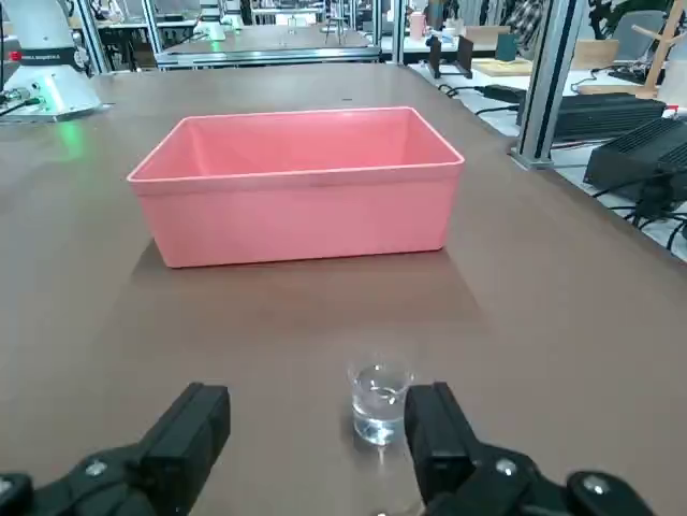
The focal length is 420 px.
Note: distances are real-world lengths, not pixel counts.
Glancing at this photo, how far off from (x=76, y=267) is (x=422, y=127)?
433 millimetres

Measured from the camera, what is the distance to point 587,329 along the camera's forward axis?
34.6 cm

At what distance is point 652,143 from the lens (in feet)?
1.956

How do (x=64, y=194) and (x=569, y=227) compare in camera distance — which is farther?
(x=64, y=194)

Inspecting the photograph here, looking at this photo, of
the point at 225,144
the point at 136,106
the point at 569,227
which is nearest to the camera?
the point at 569,227

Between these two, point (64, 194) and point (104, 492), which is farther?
point (64, 194)

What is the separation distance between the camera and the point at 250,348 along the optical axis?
0.335m

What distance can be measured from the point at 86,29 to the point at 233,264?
1.610 m

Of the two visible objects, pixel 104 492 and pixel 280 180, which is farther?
pixel 280 180

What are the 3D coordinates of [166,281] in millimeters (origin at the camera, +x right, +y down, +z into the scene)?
(-181, 19, 417)

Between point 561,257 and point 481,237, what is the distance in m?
0.087

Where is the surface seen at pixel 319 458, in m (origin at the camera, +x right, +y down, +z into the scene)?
(-0.017, 0.121, 0.255)

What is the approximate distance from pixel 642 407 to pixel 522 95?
3.123 ft

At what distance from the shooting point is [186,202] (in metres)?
0.388

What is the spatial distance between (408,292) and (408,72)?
1291 mm

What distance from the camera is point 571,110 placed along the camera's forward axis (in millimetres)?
761

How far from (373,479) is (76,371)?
240mm

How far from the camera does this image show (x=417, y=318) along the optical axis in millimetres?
362

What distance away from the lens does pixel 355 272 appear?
42.3 centimetres

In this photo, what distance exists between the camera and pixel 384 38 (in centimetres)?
253.3

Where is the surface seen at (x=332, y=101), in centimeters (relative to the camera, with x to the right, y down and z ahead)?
(-3.9, -42.8, 110.3)

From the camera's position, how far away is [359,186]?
1.295 ft

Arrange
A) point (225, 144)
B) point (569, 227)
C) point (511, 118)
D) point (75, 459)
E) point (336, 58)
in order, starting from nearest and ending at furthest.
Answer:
point (75, 459) → point (569, 227) → point (225, 144) → point (511, 118) → point (336, 58)
